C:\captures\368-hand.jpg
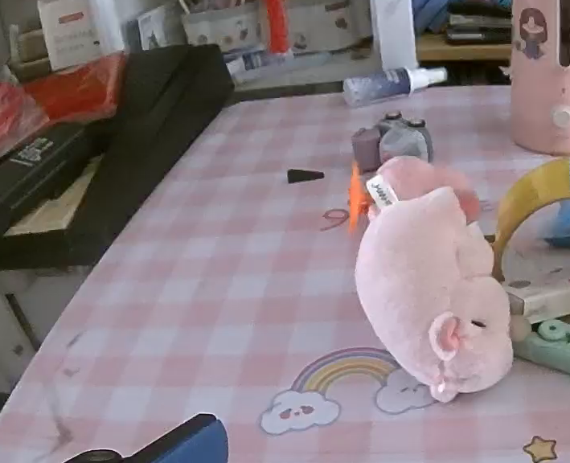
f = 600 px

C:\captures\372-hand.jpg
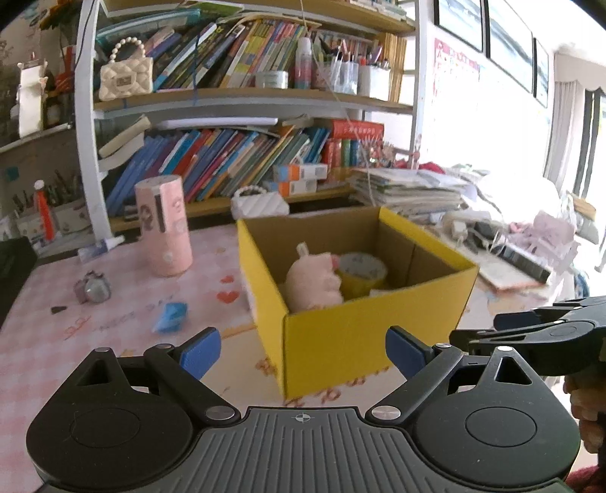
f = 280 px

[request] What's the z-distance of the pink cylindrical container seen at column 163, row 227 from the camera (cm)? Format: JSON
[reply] {"estimate_cm": 41.3}
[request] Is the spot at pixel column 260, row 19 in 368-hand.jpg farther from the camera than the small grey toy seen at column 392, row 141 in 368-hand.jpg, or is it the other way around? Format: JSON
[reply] {"estimate": "spot at pixel column 260, row 19 in 368-hand.jpg"}
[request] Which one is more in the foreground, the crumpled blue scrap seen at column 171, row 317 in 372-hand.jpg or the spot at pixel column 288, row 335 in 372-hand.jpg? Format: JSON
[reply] {"estimate": "spot at pixel column 288, row 335 in 372-hand.jpg"}
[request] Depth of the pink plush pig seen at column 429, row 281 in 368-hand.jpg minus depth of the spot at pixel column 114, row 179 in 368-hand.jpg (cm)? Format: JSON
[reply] {"estimate_cm": -27.8}
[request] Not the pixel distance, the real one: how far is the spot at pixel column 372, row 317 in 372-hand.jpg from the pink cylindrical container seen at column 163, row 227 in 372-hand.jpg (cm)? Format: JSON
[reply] {"estimate_cm": 34.9}
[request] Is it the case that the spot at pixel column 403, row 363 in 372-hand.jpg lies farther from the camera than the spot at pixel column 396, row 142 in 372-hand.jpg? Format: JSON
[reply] {"estimate": false}
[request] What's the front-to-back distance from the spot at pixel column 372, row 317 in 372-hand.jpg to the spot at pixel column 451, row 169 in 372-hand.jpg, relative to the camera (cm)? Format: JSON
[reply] {"estimate_cm": 101.2}
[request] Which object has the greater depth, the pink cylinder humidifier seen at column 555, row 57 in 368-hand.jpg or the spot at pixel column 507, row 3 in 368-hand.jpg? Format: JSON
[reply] {"estimate": "spot at pixel column 507, row 3 in 368-hand.jpg"}
